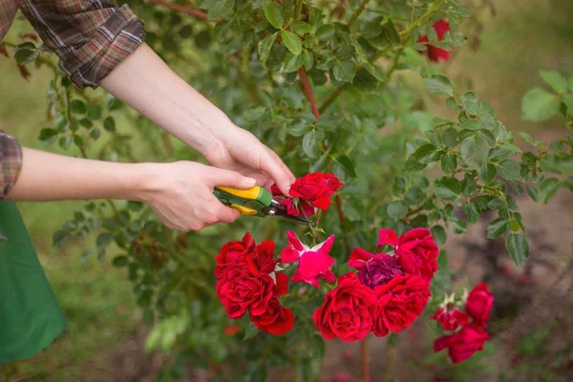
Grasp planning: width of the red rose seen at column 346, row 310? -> Roughly 8.1 cm.
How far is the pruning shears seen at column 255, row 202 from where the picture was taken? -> That's 109.6 cm.
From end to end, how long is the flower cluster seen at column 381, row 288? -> I'd put the flower cluster seen at column 381, row 288 at 18.0 cm.
